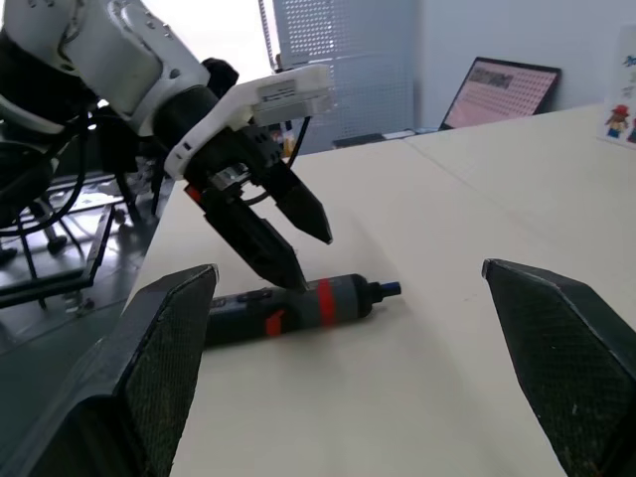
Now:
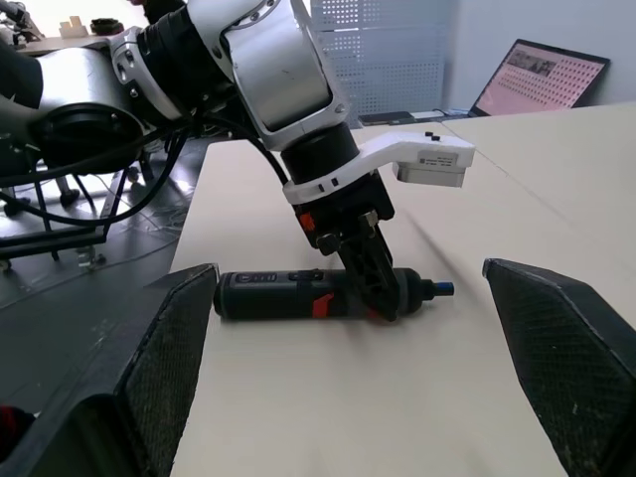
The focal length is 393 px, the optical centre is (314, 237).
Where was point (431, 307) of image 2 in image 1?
[381, 310]
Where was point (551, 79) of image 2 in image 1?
[510, 92]
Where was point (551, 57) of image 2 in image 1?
[507, 71]
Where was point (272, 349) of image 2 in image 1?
[227, 367]
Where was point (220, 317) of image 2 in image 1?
hidden
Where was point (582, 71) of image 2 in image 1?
[537, 81]
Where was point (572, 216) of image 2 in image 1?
[525, 215]
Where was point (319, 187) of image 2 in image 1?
moved
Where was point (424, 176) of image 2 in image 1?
moved
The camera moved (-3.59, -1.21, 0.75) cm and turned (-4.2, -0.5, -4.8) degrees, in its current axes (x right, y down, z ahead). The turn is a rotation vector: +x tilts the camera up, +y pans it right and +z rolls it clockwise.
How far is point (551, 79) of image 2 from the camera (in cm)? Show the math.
Match in image 1: (510, 92)
Lens distortion: small
Corrected for the turn = (510, 92) rotated by (4.2, 0.5, 4.8) degrees = (533, 75)
Disparity in x = 533 - 551 = -18 px
Pixels from centre = 533 - 314 = 219 px
Depth = (focal length * move right - pixels from centre * move ahead) / disparity = (393 * (-3.59) - 219 * 0.75) / (-18) = (-1410.87 - 164.25) / (-18) = -1575.12 / (-18) = 87.5 cm
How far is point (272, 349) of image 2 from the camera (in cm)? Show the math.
Match in image 1: (227, 367)
Lens distortion: small
Corrected for the turn = (227, 367) rotated by (4.2, 0.5, 4.8) degrees = (223, 328)
Disparity in x = 223 - 272 = -49 px
Pixels from centre = 223 - 314 = -91 px
Depth = (focal length * move right - pixels from centre * move ahead) / disparity = (393 * (-3.59) - (-91) * 0.75) / (-49) = (-1410.87 - (-68.25)) / (-49) = -1342.62 / (-49) = 27.4 cm
